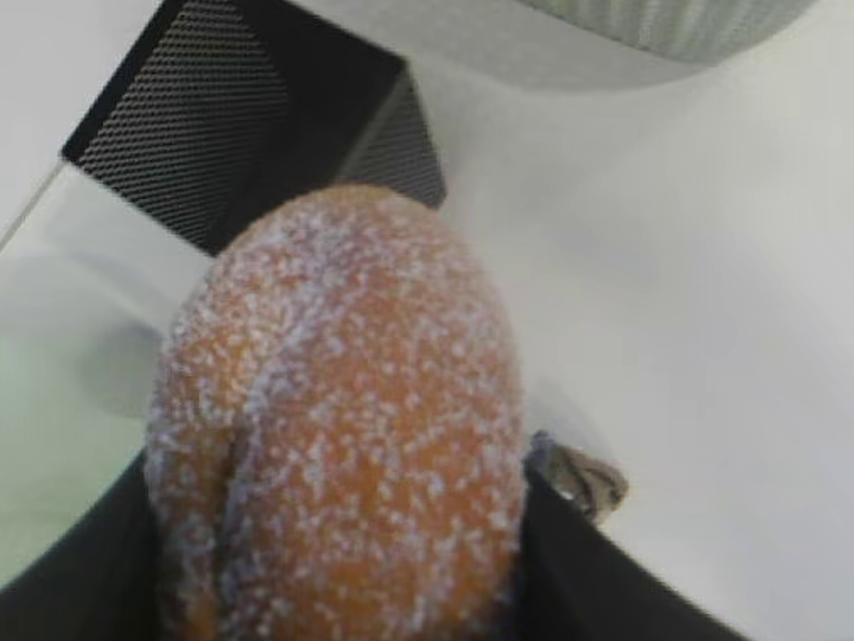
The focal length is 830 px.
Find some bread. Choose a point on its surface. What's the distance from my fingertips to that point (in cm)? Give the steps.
Where the fingertips would meet: at (331, 500), depth ≈ 12.0 cm
Bread: at (335, 446), depth ≈ 8.1 cm
Ahead = object depth - fingertip depth = 8.1 - 12.0 = -3.9 cm
Right of the fingertips ≈ 0.0 cm
Down from the fingertips ≈ -1.6 cm
Total distance = √(ahead² + right² + down²) = √((-3.9)² + 0.0² + (-1.6)²) = 4.2 cm
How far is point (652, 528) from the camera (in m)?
0.274
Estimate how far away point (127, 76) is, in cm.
23.4
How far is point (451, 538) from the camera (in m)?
0.080
